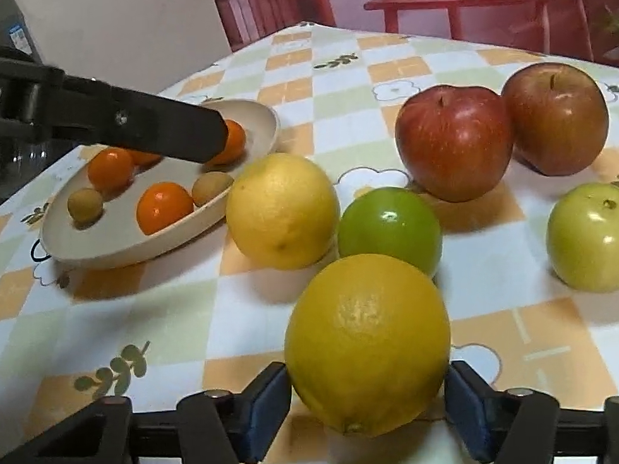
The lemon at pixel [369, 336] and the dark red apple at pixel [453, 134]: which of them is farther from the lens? That's the dark red apple.
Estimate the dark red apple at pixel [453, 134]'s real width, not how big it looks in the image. Maybe 59 millimeters.
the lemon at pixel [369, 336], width About 47 millimeters, judging by the image.
